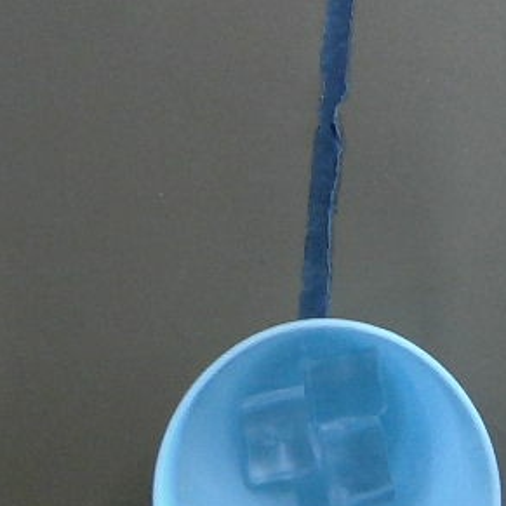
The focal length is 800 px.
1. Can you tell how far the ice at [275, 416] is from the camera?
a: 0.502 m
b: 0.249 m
b
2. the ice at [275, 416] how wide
0.019 m
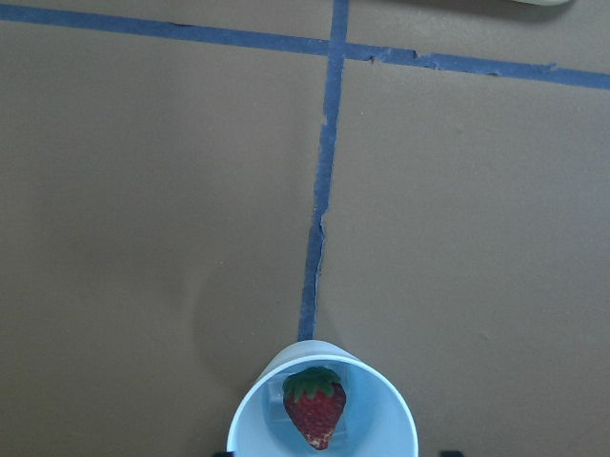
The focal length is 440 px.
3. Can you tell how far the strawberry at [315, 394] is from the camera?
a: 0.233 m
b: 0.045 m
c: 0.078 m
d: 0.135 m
a
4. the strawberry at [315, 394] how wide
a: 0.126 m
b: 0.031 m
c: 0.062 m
b
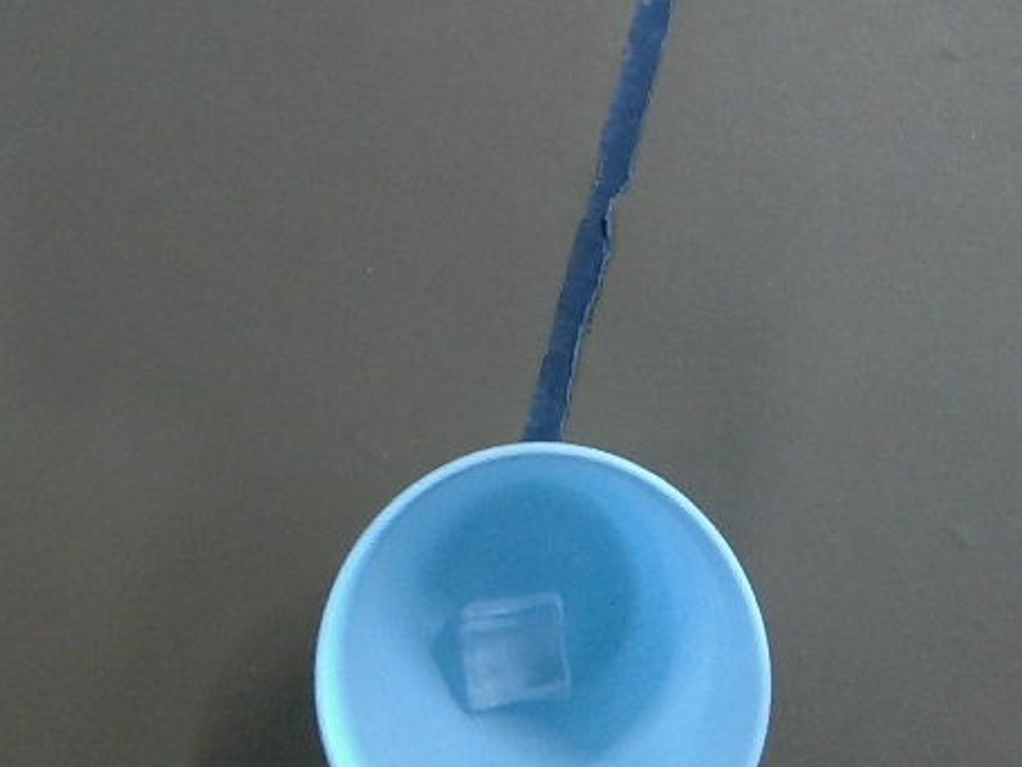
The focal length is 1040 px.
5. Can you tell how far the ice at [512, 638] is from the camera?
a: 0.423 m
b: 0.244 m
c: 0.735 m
b
